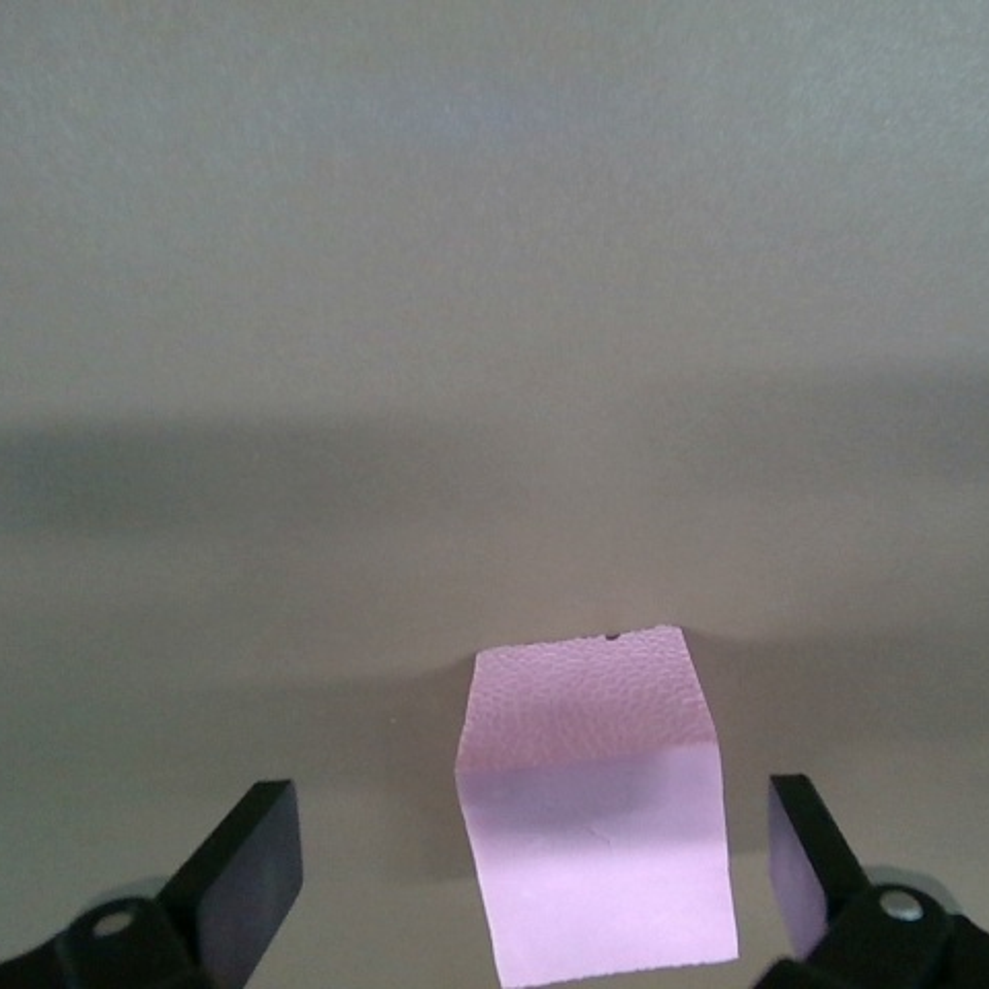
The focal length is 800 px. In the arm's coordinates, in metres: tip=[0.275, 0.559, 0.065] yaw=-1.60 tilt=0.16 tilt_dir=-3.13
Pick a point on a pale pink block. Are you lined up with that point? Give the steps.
Pale pink block: at (594, 814)
Going straight down, the gripper lands at: (540, 722)
Offset right in the picture ~ 0.011 m
Offset up in the picture ~ -0.017 m
Picture right, in the arm's axes = (cos(yaw), sin(yaw)) = (cos(-1.60), sin(-1.60)) = (-0.029, -1.000)
Picture up, in the arm's axes = (-sin(yaw), cos(yaw)) = (1.000, -0.029)
Move = offset right * picture right + offset up * picture up = 0.011 * (-0.029, -1.000) + (-0.017) * (1.000, -0.029) = (-0.017, -0.011) m
Goal = tip + move = (0.275, 0.559) + (-0.017, -0.011) = (0.258, 0.548) m
Length of the move = sqrt((-0.017)**2 + (-0.011)**2) = 0.02025 m
Lined up (within 0.02 m)? 0.02025 >= 0.02, so no
